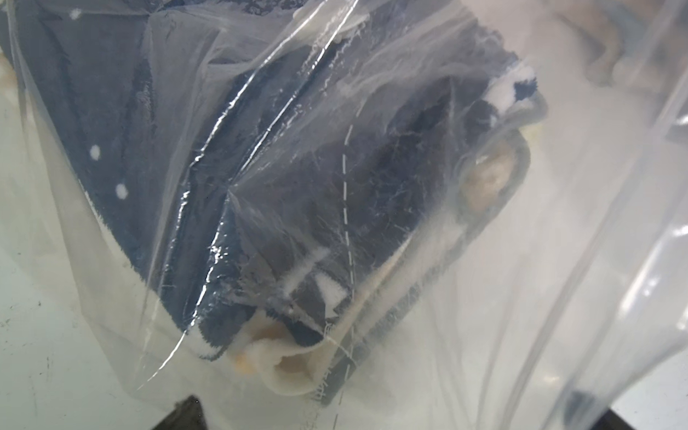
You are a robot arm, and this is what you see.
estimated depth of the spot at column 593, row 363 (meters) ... 0.227
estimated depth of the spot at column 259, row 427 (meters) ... 0.245
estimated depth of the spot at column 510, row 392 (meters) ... 0.230
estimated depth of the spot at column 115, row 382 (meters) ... 0.269
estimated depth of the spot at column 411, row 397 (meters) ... 0.238
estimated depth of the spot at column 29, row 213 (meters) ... 0.316
